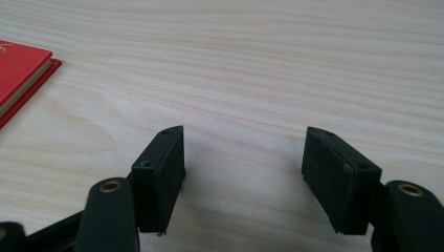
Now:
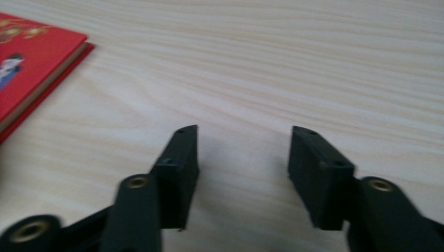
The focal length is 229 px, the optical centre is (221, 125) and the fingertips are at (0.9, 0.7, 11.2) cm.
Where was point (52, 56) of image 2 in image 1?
[12, 76]
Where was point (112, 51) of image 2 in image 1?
[80, 68]
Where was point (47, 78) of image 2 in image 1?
[6, 101]
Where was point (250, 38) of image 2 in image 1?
[229, 46]
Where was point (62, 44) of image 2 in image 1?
[23, 62]
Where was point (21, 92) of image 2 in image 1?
out of view
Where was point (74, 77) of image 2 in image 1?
[38, 98]
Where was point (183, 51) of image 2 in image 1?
[157, 64]
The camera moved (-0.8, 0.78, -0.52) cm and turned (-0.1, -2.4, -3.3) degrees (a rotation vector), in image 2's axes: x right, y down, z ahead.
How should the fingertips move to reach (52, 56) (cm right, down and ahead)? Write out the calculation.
Same point in image 1: (12, 76)
Lens distortion: small
Without the rotation = (12, 76) rotated by (0.1, 2.4, 3.3) degrees = (32, 66)
Shift in x = 32 - 52 = -20 px
Pixels from centre = 32 - 221 = -189 px
Depth = (focal length × move right - pixels from centre × move ahead) / shift = (229 × (-0.8) - (-189) × (-0.52)) / (-20) = (-183.2 - 98.28) / (-20) = -281.48 / (-20) = 14.1 cm
Right of the camera = (x - centre x) × depth / focal length = (52 - 221) × 14.1 / 229 = -10.4 cm
Down from the camera = (y - centre y) × depth / focal length = (56 - 125) × 14.1 / 229 = -4.2 cm
From the fingertips = (right, down, depth) - fingertips = (-10.4, -4.2, 14.1) - (0.9, 0.7, 11.2) = (-11.3, -4.9, 2.9) cm
Between the fingers? no
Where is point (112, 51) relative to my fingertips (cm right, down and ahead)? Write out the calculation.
Same point in image 1: (80, 68)
Lens distortion: small
Without the rotation = (80, 68) rotated by (0.1, 2.4, 3.3) degrees = (96, 61)
Shift in x = 96 - 112 = -16 px
Pixels from centre = 96 - 221 = -125 px
Depth = (focal length × move right - pixels from centre × move ahead) / shift = (229 × (-0.8) - (-125) × (-0.52)) / (-16) = (-183.2 - 65) / (-16) = -248.2 / (-16) = 15.5 cm
Right of the camera = (x - centre x) × depth / focal length = (112 - 221) × 15.5 / 229 = -7.4 cm
Down from the camera = (y - centre y) × depth / focal length = (51 - 125) × 15.5 / 229 = -5.0 cm
From the fingertips = (right, down, depth) - fingertips = (-7.4, -5.0, 15.5) - (0.9, 0.7, 11.2) = (-8.3, -5.7, 4.3) cm
Between the fingers? no
